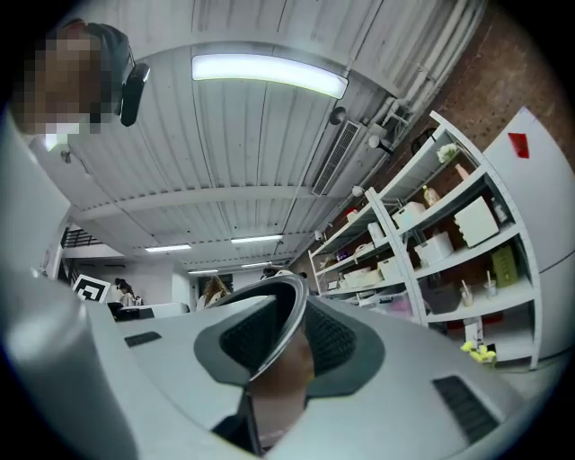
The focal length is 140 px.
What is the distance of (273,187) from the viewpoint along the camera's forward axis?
2223mm

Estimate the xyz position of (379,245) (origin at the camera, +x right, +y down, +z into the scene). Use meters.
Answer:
(0.932, 0.157, 1.269)

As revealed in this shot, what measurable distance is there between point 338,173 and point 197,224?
2.972 meters

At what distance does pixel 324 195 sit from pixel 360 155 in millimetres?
932

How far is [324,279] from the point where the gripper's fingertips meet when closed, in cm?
304.5

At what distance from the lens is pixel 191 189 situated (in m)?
1.843

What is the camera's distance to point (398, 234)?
3.494 feet

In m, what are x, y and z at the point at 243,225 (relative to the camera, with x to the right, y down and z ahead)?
(-1.135, -0.137, 3.130)

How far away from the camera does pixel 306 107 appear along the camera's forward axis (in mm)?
1202

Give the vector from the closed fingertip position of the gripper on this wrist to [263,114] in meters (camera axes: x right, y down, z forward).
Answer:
(-0.287, -1.327, 1.094)

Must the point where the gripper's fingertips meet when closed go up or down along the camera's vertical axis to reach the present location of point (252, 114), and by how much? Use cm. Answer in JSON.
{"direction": "up", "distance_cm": 131.4}

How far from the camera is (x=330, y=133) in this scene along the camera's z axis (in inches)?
60.66

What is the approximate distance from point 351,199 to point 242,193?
6.395 ft

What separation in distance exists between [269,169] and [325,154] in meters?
0.871

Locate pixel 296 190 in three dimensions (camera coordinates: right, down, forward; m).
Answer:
(0.089, -0.662, 2.145)

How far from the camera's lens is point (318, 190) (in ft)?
7.151

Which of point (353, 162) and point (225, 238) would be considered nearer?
point (353, 162)

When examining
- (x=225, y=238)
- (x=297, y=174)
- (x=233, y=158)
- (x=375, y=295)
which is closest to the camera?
(x=375, y=295)

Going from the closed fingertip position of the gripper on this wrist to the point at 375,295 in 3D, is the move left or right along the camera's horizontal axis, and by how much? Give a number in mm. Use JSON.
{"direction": "right", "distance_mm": 958}

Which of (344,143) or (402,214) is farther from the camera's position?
(344,143)

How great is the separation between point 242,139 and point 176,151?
33.80 inches

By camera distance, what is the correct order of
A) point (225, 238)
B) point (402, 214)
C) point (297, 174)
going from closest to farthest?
1. point (402, 214)
2. point (297, 174)
3. point (225, 238)

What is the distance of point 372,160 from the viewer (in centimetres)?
164.8

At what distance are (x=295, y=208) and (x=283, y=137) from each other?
1.650 metres

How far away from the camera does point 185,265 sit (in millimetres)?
4457

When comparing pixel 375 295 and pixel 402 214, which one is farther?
pixel 375 295

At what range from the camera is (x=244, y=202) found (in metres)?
2.464
